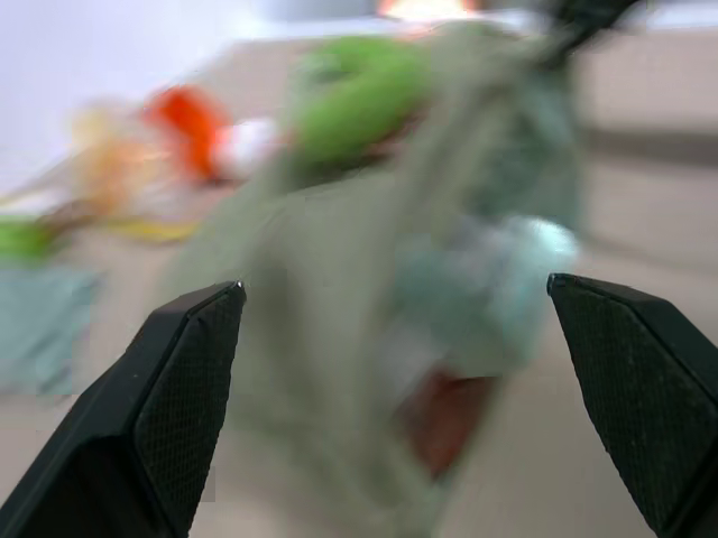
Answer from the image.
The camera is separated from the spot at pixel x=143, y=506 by six centimetres.
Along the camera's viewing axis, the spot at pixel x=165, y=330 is seven centimetres out.
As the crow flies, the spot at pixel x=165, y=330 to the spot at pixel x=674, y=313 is eight centimetres.
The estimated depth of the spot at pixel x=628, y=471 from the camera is seven centimetres.
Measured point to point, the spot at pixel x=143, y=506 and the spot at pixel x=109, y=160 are forty-two centimetres apart.
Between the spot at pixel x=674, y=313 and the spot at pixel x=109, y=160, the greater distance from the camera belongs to the spot at pixel x=109, y=160.
